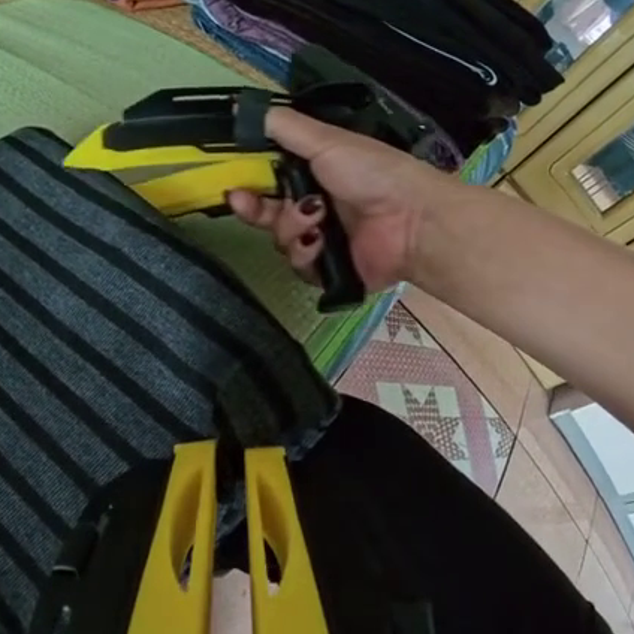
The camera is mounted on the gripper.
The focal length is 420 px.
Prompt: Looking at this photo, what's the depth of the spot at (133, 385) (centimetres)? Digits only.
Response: 19.4

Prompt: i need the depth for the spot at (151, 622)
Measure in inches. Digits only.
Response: 2.2

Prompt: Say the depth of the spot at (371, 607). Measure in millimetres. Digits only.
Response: 66

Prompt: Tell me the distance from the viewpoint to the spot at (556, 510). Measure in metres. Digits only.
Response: 1.250

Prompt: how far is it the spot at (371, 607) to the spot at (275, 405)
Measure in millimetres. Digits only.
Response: 140

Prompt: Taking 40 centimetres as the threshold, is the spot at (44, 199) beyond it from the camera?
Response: no

